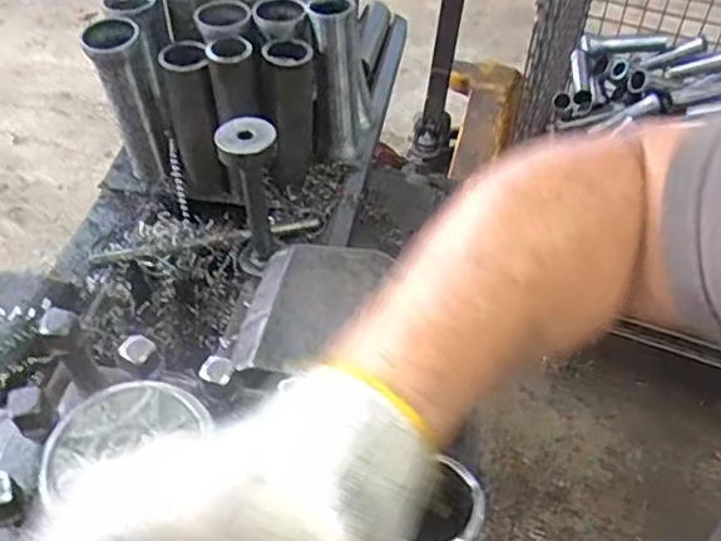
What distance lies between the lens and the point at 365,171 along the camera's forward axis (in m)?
0.859

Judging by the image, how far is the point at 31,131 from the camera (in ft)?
7.572

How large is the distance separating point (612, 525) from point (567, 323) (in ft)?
4.311

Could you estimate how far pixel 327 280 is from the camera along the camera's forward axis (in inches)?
22.53

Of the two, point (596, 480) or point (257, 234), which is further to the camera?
point (596, 480)

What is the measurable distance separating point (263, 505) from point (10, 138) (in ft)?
7.858

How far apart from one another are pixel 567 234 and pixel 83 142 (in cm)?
221.4

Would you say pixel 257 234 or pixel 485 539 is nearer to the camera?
pixel 257 234

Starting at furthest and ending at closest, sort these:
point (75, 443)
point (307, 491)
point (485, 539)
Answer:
point (485, 539)
point (75, 443)
point (307, 491)

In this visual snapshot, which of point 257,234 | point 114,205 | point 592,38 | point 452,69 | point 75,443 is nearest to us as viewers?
point 75,443

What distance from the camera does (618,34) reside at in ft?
6.177

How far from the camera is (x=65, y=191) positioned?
211.8 cm

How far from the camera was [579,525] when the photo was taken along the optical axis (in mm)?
1426

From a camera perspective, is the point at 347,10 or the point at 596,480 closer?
the point at 347,10

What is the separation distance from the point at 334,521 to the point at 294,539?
13 millimetres

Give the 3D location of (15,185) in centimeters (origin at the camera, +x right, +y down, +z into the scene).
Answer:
(-102.4, -25.3, 210.6)

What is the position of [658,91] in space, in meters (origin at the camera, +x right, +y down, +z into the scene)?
(0.778, -0.467, 1.858)

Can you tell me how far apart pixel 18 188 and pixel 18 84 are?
2.029 feet

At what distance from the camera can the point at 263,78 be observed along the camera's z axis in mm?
737

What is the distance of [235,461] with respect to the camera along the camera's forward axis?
19.0cm

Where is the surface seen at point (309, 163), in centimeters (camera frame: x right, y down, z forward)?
(-5.8, -12.0, 80.2)

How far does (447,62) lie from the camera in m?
1.643

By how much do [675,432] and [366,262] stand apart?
125.6 cm
